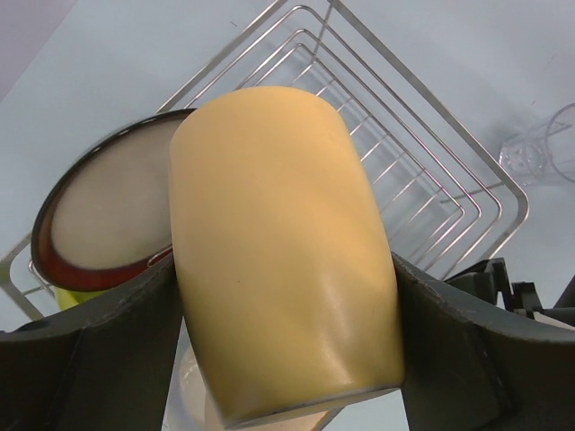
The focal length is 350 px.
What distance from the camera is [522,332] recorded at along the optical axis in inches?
2.57

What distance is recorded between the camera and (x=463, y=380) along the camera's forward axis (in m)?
0.08

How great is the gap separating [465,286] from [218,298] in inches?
7.90

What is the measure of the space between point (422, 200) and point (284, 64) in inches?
9.30

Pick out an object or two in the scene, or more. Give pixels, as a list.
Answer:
- dark-red-rimmed beige plate (100, 216)
- small clear glass (539, 148)

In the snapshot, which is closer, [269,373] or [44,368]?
[44,368]

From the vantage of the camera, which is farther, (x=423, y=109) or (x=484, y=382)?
(x=423, y=109)

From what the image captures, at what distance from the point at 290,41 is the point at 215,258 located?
399 mm

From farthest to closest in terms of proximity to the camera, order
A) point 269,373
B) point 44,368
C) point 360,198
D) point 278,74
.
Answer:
point 278,74
point 360,198
point 269,373
point 44,368

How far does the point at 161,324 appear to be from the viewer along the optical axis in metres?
0.11

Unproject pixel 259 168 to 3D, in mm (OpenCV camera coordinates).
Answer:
(-9, -15, 106)

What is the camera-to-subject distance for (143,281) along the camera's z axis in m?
0.11

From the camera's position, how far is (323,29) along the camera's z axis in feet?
1.40

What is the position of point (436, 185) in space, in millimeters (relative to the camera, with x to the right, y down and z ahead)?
(177, -40, 426)

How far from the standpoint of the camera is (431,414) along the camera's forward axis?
0.10m

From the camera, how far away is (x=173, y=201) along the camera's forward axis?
0.12 m

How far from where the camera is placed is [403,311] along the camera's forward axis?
0.12 metres

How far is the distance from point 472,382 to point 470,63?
0.46 meters
